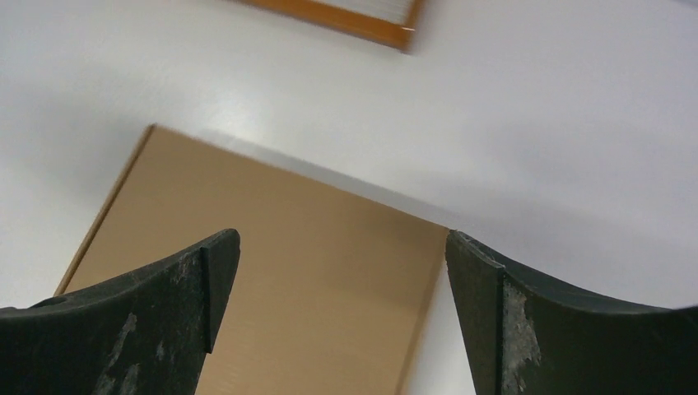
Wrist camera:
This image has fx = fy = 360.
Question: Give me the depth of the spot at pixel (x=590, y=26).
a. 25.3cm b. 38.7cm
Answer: b.

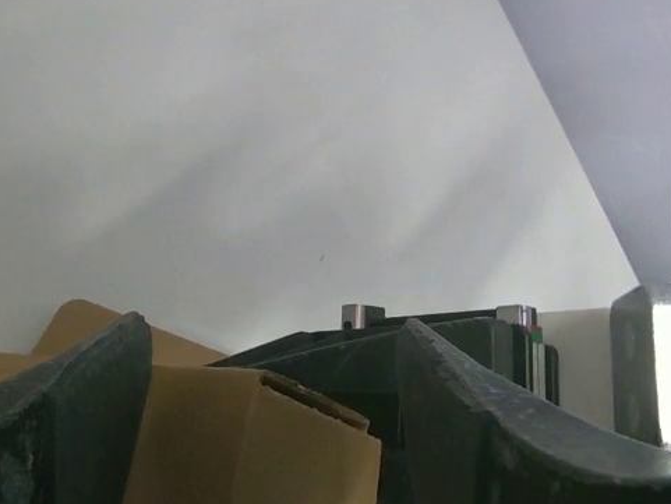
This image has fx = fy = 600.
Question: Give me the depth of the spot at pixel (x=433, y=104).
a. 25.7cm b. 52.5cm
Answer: b.

